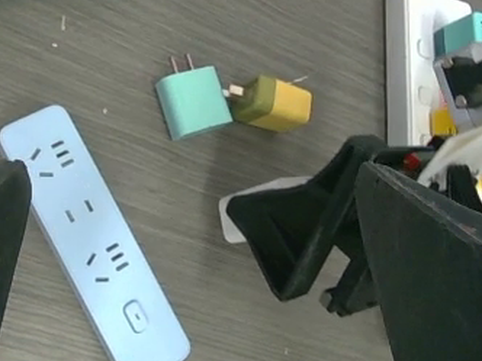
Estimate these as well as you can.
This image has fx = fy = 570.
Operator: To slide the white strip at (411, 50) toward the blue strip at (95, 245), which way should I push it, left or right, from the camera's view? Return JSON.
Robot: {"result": "left"}
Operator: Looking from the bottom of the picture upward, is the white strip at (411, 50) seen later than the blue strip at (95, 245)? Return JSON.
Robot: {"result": "yes"}
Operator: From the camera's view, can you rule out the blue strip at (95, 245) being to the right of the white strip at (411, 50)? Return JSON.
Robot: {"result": "yes"}
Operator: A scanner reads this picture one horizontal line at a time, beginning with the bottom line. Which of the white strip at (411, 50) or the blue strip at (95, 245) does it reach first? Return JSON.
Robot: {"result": "the blue strip"}
